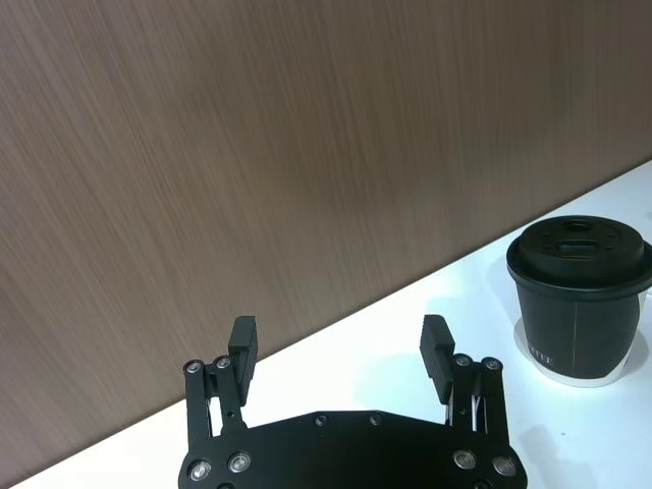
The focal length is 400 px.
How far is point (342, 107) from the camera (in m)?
0.375
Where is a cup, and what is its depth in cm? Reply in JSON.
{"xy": [582, 295], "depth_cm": 24.2}
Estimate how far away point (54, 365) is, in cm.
33.4
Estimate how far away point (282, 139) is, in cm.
35.9
